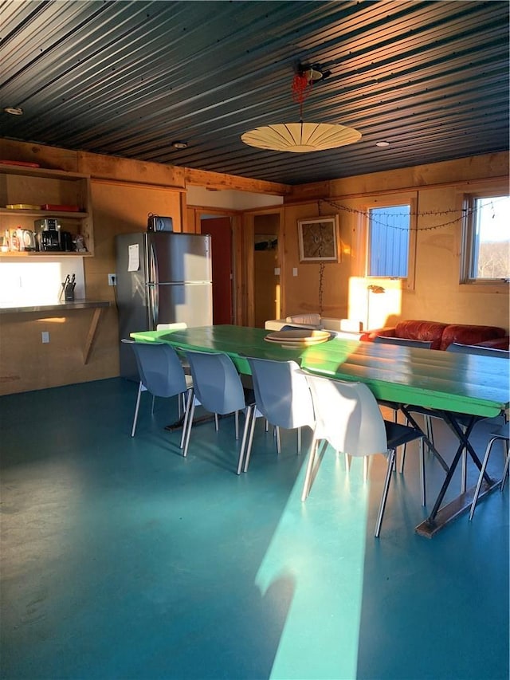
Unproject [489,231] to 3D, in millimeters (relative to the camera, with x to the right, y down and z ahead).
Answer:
(2614, -1207, 5535)

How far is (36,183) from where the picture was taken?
200 inches

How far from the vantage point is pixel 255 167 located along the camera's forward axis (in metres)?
6.21

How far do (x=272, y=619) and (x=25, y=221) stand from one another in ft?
14.9

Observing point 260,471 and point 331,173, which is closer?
point 260,471

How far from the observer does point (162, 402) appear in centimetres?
478

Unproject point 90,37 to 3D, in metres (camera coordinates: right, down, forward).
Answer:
(-0.90, -1.66, 2.73)

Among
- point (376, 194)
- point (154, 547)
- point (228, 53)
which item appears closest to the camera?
point (154, 547)

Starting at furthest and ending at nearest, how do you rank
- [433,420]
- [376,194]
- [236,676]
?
[376,194]
[433,420]
[236,676]

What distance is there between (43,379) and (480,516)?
4.44 metres

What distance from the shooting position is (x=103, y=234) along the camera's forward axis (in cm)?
566

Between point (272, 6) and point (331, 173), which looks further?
point (331, 173)

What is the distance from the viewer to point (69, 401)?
484cm

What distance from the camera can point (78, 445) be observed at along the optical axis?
144 inches

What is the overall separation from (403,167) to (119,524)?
17.4 feet

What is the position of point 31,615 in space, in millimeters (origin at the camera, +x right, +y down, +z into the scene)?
(-840, 1037, 1868)

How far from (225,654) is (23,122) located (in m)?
4.41

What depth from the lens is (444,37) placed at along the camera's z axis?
2.71m

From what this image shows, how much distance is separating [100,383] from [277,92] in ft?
11.8

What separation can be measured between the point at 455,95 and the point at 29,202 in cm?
403

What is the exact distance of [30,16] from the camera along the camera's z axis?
2.56 metres

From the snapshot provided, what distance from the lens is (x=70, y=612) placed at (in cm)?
188

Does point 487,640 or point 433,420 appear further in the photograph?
point 433,420
